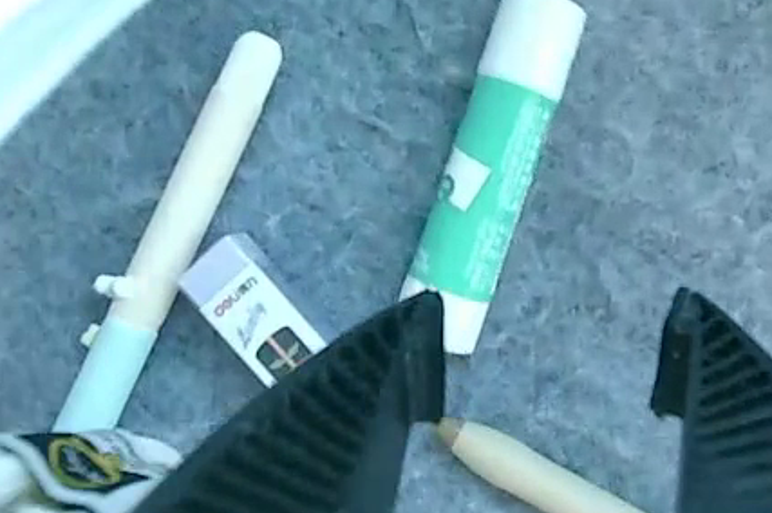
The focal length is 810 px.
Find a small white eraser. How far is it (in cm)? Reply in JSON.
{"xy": [248, 309], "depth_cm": 18.0}
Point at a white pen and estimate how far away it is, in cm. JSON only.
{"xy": [176, 214], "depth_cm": 18.6}
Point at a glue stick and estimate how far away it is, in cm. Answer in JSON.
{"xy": [490, 177], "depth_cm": 17.8}
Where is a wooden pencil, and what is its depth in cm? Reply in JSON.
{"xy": [563, 492], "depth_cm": 18.6}
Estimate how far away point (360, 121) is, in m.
0.198
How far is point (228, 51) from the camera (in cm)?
19.8
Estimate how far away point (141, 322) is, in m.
0.184
